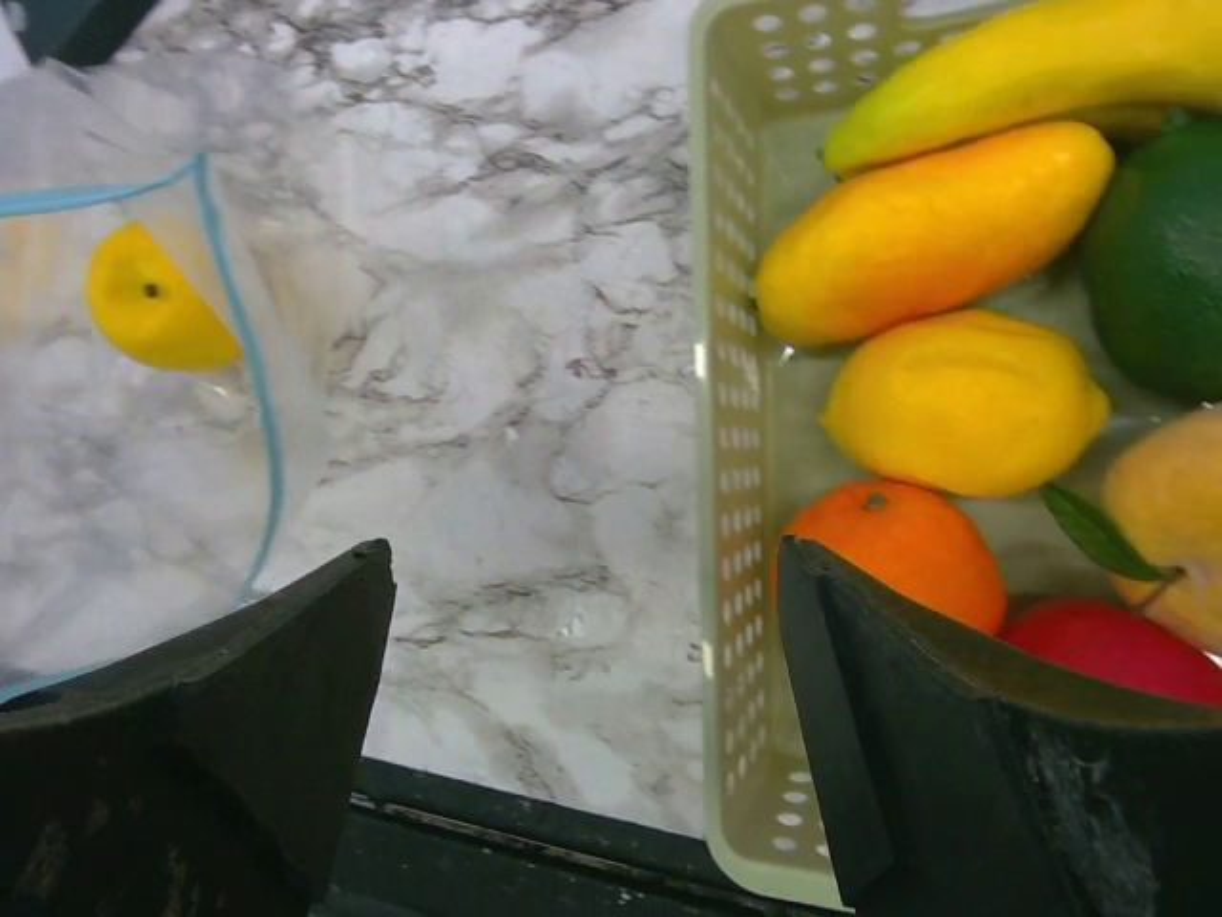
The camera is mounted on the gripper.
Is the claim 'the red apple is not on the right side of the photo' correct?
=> No.
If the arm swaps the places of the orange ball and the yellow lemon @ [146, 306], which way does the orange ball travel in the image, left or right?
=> Left.
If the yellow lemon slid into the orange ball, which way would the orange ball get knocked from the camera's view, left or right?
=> Right.
